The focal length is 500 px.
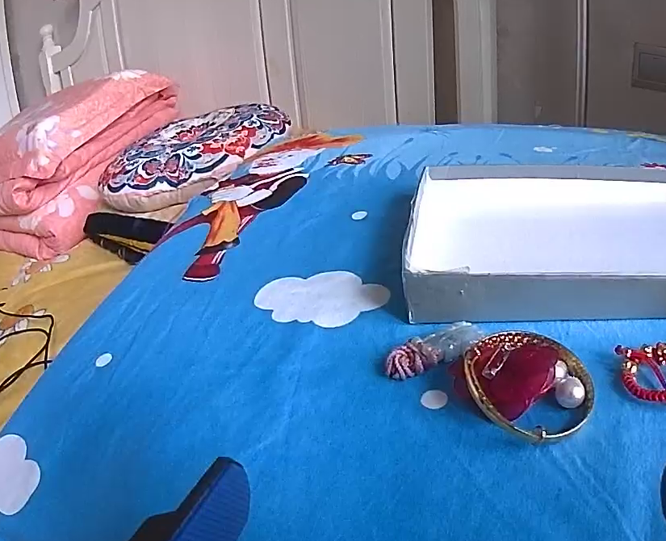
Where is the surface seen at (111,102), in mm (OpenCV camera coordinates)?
(-558, -407, 1084)

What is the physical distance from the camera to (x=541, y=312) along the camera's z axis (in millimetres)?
252

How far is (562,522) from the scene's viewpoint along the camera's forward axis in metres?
0.154

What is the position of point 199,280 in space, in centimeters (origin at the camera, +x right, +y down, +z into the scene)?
(-10.1, 0.6, 36.7)

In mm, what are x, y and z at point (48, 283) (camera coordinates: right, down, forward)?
(-568, 10, 869)

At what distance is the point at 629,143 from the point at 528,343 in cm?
43.2

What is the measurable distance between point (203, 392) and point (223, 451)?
46 mm

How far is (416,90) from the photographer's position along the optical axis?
37.59 inches

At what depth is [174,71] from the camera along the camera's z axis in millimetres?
1237

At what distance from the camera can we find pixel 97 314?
0.358 meters

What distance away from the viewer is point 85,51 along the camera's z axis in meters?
1.388

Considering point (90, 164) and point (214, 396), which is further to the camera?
point (90, 164)

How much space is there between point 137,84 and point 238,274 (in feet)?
3.342

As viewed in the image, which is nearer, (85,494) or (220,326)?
(85,494)

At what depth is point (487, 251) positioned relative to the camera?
12.71 inches

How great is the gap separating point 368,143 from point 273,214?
0.586 feet

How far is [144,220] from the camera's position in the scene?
78.4 centimetres

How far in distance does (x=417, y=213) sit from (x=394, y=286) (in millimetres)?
57

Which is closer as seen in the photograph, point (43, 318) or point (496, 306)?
point (496, 306)

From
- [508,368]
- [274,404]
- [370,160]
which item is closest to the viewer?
[508,368]

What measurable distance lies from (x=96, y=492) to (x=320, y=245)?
0.775ft

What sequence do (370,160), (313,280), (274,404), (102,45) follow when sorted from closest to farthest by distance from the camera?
1. (274,404)
2. (313,280)
3. (370,160)
4. (102,45)

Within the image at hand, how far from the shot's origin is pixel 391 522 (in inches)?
6.81
